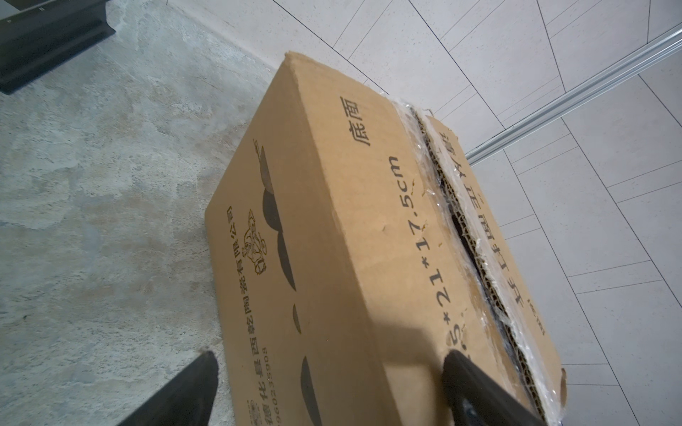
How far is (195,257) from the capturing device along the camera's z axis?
0.225 meters

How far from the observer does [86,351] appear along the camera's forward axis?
0.160 meters

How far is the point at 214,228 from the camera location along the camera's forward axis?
0.222 metres

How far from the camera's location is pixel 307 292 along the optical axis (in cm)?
11.7

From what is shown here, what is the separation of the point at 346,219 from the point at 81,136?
0.825 feet

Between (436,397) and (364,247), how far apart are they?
6.0 cm

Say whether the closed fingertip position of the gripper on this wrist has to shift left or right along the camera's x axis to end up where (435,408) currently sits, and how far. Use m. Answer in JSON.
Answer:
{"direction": "right", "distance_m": 0.040}

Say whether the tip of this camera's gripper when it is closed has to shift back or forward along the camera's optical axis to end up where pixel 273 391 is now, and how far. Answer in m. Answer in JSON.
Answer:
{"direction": "forward", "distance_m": 0.054}

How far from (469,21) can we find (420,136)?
1.319 feet

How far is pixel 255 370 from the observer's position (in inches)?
6.65

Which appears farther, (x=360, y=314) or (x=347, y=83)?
(x=347, y=83)

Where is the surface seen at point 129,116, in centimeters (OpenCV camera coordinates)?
(-19.7, -10.2, 23.4)

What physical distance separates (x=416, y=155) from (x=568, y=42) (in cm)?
59.9

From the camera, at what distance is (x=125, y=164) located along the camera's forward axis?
216 millimetres

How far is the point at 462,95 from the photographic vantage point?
0.560 meters

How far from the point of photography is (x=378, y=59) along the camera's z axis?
45.7 cm

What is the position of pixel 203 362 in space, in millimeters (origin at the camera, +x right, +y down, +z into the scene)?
(-45, 45, 85)

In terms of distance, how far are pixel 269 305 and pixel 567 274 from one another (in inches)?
29.51

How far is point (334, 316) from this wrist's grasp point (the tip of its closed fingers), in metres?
0.017

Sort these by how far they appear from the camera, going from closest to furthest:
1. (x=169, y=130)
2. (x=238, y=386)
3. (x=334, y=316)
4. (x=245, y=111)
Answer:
(x=334, y=316)
(x=238, y=386)
(x=169, y=130)
(x=245, y=111)

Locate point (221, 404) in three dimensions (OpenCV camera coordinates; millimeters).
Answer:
(-90, 137, 196)

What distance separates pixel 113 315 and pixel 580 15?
0.790m

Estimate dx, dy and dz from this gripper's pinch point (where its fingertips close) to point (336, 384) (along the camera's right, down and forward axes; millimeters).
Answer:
(4, 13, 9)

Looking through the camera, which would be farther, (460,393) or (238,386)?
(238,386)

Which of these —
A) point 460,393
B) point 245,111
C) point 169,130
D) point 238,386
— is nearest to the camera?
point 460,393

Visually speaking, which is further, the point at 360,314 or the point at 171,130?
the point at 171,130

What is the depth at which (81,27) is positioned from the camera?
0.722 feet
